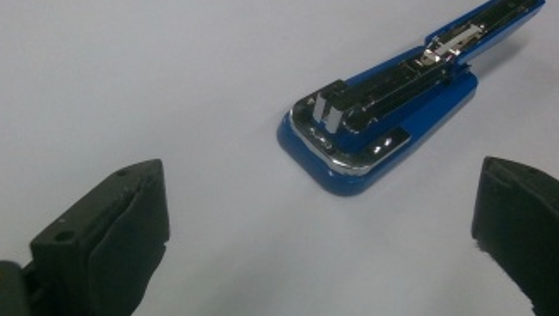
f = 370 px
> Compute the norm of the vector from the metal channel at column 400, row 89 to the spot at column 190, row 151. Reply in plain English.
About 0.113 meters.
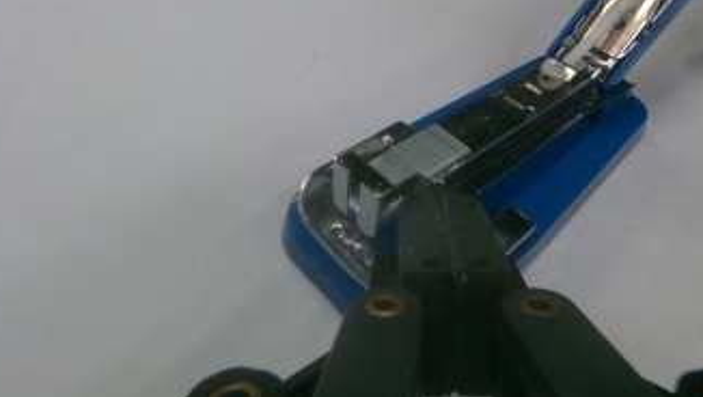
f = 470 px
> Compute the norm of the vector from the spot at column 494, row 1 to the stapler at column 568, row 147. Reply in plain English.
About 0.117 meters.
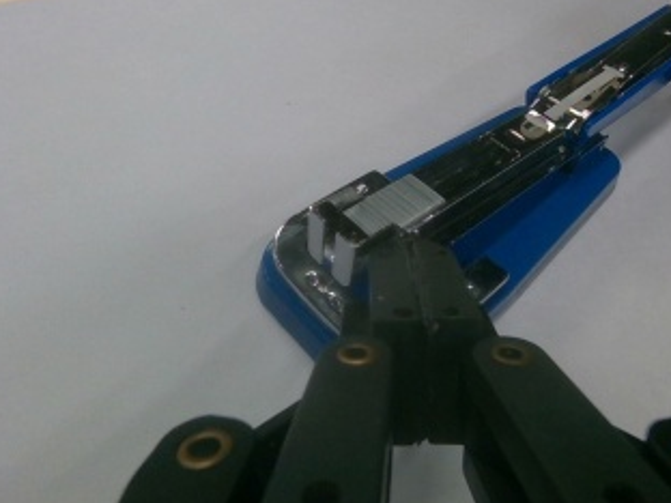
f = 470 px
> Compute the norm of the vector from the stapler at column 538, row 196 to the spot at column 577, row 286. Reply in plain English.
About 0.031 meters.
